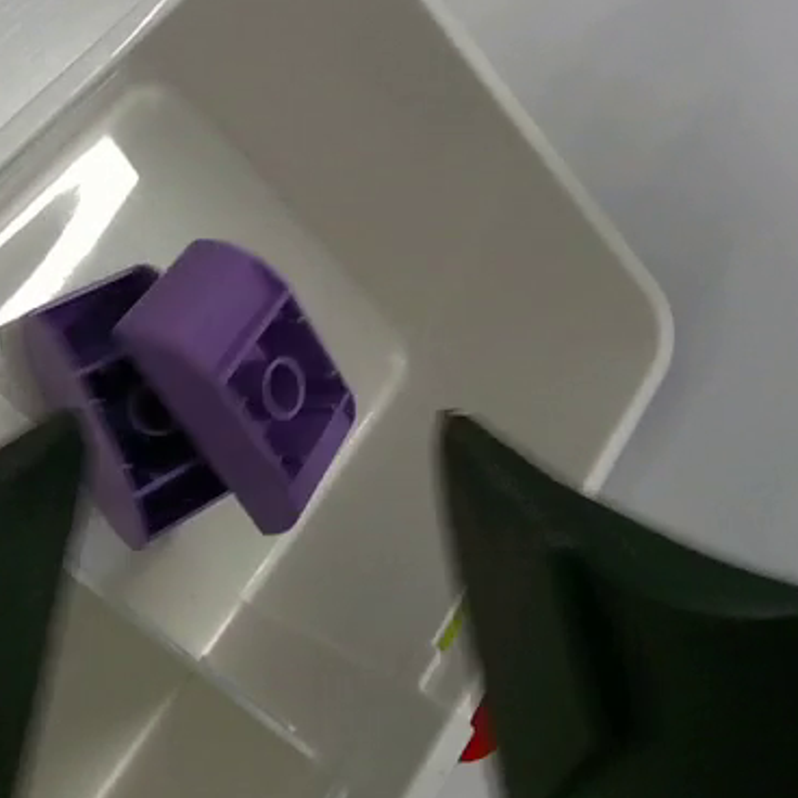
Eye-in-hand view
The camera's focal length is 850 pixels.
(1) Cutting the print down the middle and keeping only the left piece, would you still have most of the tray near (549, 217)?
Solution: no
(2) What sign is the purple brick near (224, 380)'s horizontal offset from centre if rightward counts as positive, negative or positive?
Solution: negative
